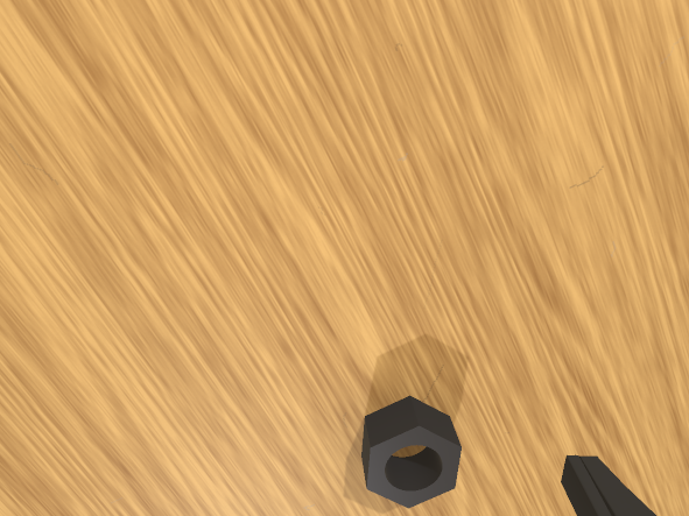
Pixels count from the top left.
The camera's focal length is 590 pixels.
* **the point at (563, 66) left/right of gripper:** right
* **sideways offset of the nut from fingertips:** right: 2 inches
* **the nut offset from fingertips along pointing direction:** 4 inches
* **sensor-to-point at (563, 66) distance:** 7 inches
